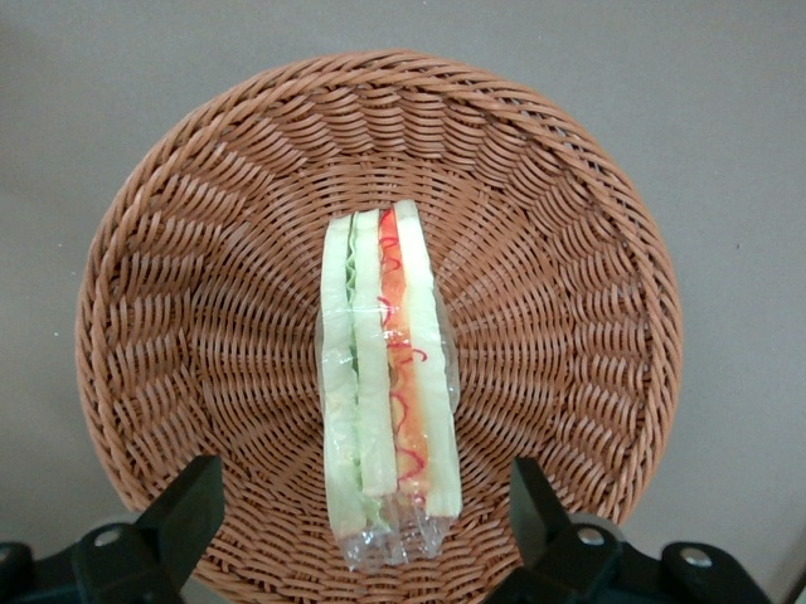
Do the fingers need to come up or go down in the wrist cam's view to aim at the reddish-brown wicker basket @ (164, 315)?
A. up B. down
A.

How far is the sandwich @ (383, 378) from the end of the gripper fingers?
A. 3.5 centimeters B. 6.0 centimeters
A.

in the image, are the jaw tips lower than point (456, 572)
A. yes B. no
B.

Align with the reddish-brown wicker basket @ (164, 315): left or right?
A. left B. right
A.

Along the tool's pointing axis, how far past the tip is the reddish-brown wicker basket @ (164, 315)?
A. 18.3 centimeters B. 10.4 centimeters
B.

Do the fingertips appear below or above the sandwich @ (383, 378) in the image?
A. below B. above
A.

